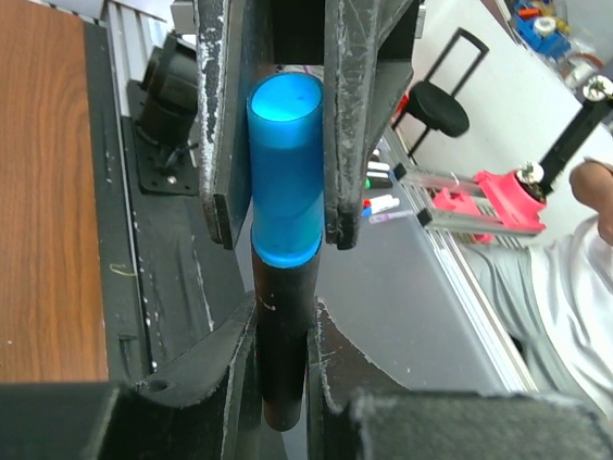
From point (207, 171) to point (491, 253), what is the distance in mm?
991

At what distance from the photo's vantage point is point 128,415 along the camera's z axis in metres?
0.04

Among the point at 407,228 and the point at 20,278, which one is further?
the point at 407,228

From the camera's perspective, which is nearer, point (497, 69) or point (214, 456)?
point (214, 456)

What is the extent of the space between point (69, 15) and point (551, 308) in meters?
1.10

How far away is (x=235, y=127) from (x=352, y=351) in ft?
0.18

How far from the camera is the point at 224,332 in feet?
0.34

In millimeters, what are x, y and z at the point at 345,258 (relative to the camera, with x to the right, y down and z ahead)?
(56, 41, 613)

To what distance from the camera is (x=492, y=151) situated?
233.9 centimetres

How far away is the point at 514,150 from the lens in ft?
7.39

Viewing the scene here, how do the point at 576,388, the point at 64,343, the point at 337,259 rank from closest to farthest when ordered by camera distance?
the point at 64,343
the point at 337,259
the point at 576,388

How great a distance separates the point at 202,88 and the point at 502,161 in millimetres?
2500

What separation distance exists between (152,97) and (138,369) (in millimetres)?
294

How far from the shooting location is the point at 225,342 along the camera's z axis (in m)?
0.10

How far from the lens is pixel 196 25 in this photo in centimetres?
7.6

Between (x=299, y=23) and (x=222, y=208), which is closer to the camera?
(x=222, y=208)

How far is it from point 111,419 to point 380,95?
0.10 metres

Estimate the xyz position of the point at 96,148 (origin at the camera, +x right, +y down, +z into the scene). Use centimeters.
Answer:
(-25.2, -9.8, 50.5)

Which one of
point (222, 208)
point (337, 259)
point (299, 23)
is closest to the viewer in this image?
point (222, 208)

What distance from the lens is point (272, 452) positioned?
1.267ft

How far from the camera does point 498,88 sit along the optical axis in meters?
2.35

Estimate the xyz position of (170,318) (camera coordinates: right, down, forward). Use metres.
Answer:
(-0.134, 0.087, 0.417)

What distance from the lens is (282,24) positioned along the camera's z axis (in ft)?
0.41
